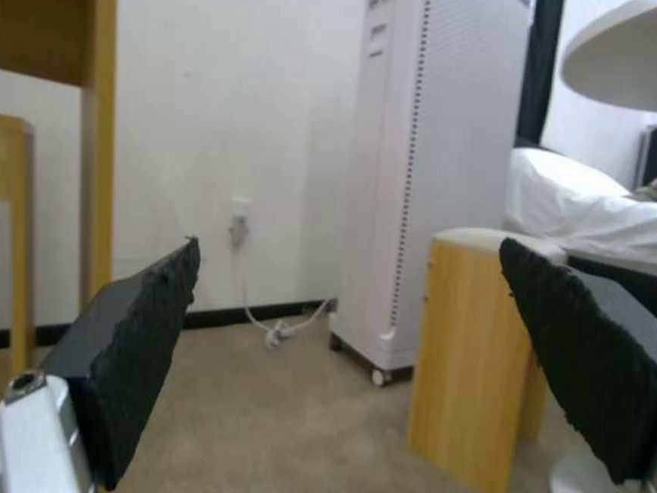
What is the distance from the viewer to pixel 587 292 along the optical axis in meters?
0.090

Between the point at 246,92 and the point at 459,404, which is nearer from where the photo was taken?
the point at 459,404

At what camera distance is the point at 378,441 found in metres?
0.922

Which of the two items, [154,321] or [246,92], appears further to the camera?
[246,92]

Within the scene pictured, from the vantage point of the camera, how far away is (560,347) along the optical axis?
3.81 inches

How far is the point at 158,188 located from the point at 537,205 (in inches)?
71.13

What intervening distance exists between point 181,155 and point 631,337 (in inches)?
53.79

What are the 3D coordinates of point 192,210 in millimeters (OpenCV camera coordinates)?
(-494, -98, 1335)

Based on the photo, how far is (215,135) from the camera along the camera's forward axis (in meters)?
1.347

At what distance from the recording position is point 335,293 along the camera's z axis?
5.863 ft

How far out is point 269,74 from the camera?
4.697 feet

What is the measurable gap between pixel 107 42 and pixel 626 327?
25.05 inches

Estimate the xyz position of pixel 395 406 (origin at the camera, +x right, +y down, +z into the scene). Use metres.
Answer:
(0.196, 0.353, 1.085)

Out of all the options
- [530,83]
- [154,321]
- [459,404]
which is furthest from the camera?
[530,83]

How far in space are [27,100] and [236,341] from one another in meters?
0.829

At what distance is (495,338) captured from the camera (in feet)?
2.510

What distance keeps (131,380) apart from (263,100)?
1.437 metres

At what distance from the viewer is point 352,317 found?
1.268 m

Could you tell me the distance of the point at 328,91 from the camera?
1.599 metres

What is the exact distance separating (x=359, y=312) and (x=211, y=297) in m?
0.585

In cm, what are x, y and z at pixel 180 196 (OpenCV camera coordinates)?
(-52.8, -13.4, 130.2)

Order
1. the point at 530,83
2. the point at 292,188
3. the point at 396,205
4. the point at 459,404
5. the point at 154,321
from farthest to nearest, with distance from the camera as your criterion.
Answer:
the point at 530,83 > the point at 292,188 > the point at 396,205 > the point at 459,404 > the point at 154,321

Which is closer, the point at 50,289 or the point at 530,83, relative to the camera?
the point at 50,289
